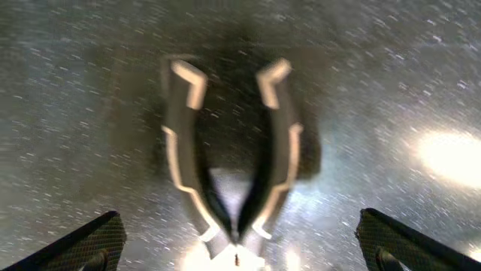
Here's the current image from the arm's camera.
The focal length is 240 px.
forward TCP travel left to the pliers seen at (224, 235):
9 mm
